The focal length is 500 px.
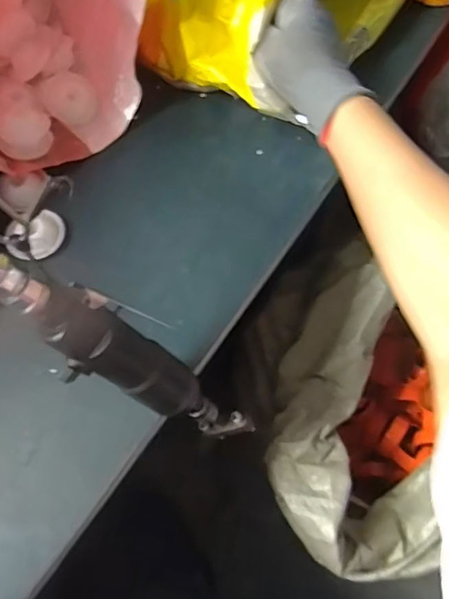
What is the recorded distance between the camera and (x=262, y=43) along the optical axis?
0.38m

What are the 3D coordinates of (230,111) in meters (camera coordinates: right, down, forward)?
(0.006, -0.188, 0.489)

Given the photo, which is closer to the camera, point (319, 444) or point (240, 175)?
point (240, 175)

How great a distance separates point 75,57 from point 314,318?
0.39 m

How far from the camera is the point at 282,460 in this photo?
0.55 meters

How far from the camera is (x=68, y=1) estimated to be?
1.568ft

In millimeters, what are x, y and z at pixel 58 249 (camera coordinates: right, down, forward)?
(-147, -44, 430)

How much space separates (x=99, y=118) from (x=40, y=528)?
1.199 ft

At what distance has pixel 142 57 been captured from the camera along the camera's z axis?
0.47 m

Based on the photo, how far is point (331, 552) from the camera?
51.8 centimetres

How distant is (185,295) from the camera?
16.70 inches

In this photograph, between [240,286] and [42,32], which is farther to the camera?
[42,32]

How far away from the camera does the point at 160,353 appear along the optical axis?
0.33 meters

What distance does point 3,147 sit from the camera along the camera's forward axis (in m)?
0.46

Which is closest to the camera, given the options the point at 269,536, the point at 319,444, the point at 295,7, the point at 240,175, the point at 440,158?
the point at 295,7

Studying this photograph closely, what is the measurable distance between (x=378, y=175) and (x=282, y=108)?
14.6cm

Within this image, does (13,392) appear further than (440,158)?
No

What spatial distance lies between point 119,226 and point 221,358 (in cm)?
32.1

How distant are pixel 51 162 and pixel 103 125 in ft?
0.23

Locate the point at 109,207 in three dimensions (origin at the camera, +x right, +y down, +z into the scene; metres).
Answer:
(-0.106, -0.085, 0.449)

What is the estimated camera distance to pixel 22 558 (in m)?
0.35

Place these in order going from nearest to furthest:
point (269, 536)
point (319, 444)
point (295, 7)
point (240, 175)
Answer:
point (295, 7), point (240, 175), point (319, 444), point (269, 536)

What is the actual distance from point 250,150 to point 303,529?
1.264 ft
